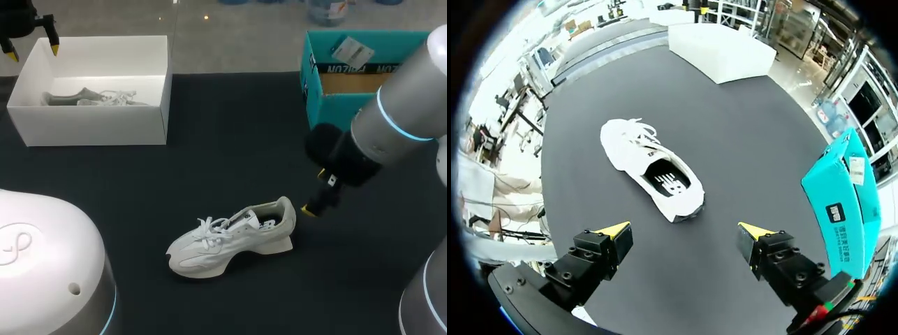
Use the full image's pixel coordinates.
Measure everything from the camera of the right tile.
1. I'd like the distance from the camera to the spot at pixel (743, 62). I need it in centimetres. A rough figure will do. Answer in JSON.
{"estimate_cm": 37}
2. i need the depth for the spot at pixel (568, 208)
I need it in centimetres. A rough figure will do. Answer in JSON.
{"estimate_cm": 28}
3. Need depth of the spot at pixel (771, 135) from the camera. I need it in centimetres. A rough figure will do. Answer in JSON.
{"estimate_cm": 36}
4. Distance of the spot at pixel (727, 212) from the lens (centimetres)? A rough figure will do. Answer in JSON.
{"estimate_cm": 29}
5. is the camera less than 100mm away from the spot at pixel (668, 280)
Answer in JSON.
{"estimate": false}
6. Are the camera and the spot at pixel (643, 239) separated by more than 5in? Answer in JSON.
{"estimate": true}
